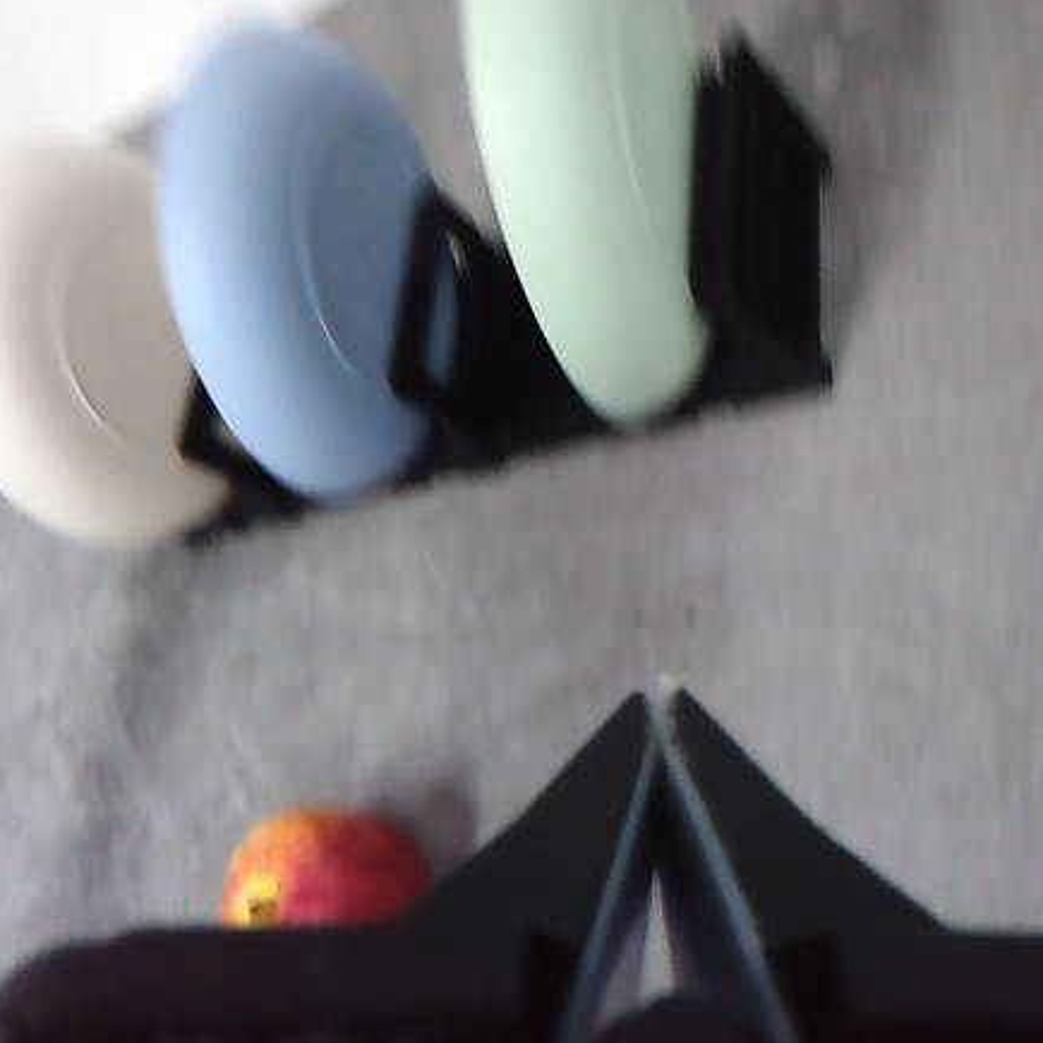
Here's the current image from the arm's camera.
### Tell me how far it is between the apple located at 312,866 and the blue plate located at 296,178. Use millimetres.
~253 millimetres.

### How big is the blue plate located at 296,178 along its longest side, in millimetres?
~171 millimetres.

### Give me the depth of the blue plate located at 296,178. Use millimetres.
~398 millimetres.

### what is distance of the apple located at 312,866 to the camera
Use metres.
~0.398 metres.

